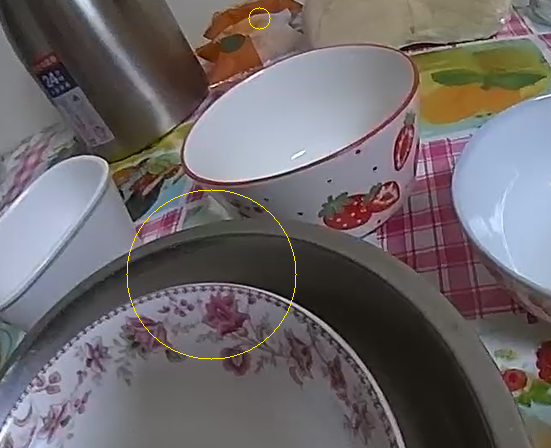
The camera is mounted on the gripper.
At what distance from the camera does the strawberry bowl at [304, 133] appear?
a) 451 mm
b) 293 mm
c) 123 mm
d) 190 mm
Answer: b)
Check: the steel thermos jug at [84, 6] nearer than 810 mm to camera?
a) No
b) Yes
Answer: b)
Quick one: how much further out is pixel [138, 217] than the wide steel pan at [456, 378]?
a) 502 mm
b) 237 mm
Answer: b)
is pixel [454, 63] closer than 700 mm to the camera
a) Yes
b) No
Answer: a)
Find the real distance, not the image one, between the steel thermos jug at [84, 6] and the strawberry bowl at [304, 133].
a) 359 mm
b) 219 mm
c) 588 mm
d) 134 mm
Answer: b)
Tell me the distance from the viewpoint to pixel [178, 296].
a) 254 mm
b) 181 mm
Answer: b)
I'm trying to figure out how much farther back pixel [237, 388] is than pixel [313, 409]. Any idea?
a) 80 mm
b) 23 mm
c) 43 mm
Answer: b)
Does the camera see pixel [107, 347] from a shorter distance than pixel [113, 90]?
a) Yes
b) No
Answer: a)
